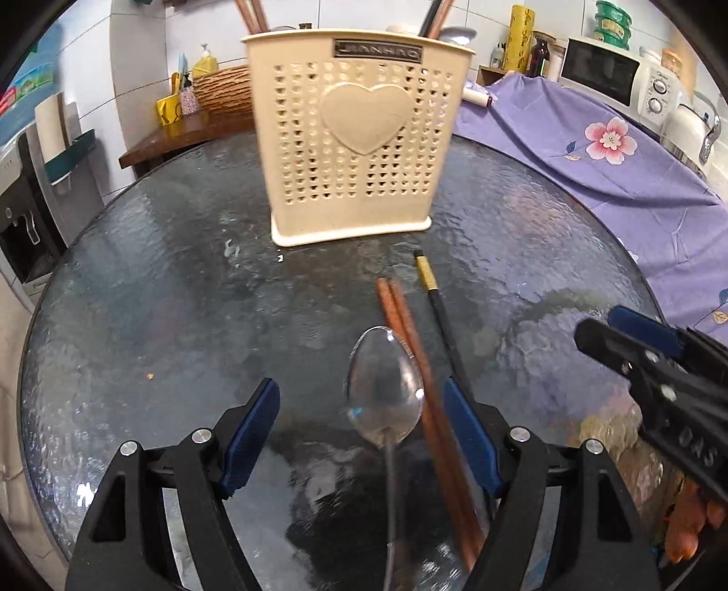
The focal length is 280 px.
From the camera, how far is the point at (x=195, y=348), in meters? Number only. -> 0.147
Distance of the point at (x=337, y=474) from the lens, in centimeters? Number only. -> 11.1
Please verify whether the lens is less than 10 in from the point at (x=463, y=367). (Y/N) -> Y
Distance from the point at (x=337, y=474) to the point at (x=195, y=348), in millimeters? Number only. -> 110
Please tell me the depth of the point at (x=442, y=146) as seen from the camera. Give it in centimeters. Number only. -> 16.9
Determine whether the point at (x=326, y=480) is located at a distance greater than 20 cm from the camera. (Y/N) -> N
